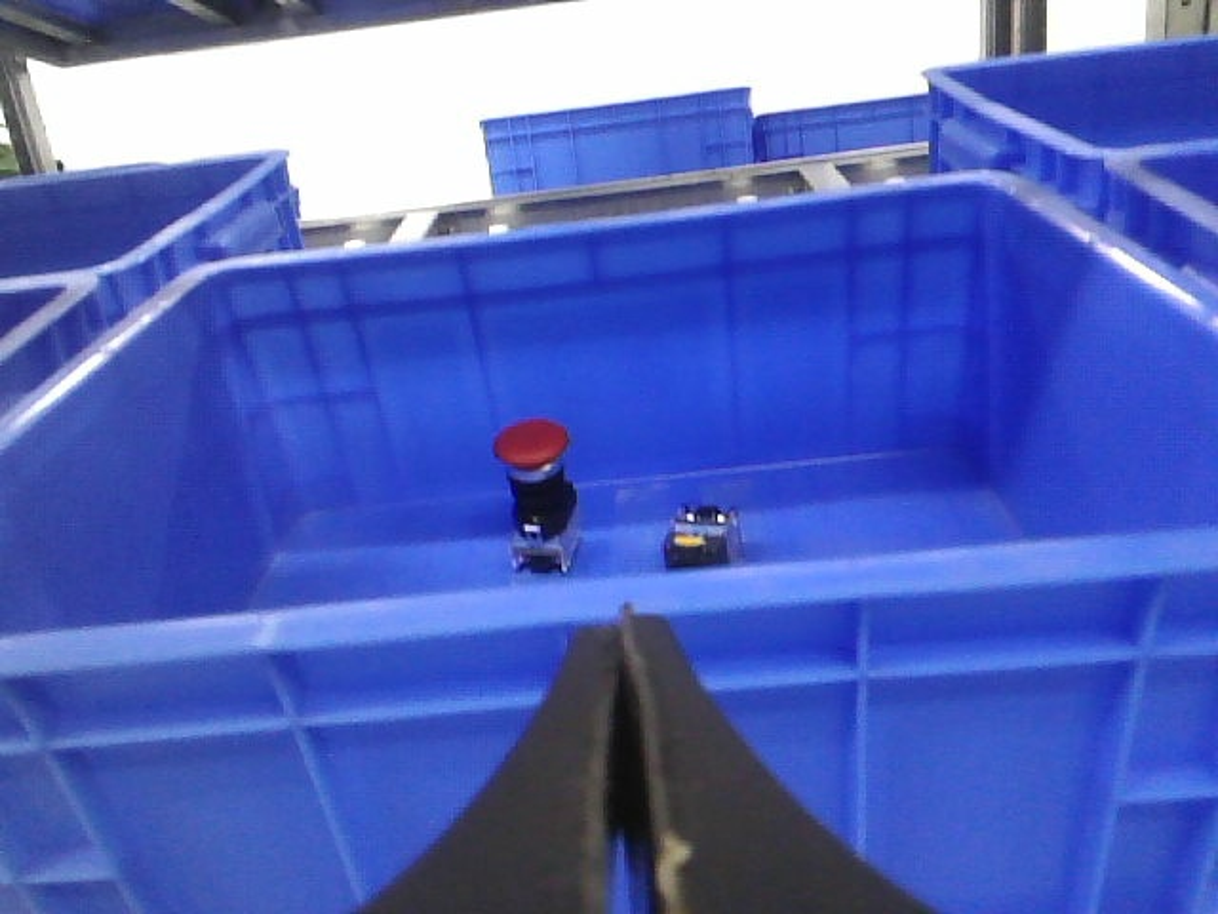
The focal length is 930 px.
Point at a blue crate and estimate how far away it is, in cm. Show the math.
Location: (695, 132)
Opposite edges: (488, 158), (750, 125)
Apparent span = √((750 − 488)² + (158 − 125)²) = 264 px
True span ≈ 38.5 cm
Distance from the camera = focal length × true span ÷ apparent span = 930 × 38.5 ÷ 264 = 135.6 cm
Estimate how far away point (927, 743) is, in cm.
23.0
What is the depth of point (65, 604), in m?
0.343
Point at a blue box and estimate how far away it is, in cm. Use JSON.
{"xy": [1123, 105], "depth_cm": 73.5}
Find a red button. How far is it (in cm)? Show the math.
Location: (535, 442)
Opposite edges: (495, 444), (568, 444)
Apparent span = 568 − 495 = 73 px
True span ≈ 3.6 cm
Distance from the camera = focal length × true span ÷ apparent span = 930 × 3.6 ÷ 73 = 45.9 cm
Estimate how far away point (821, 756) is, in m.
0.232
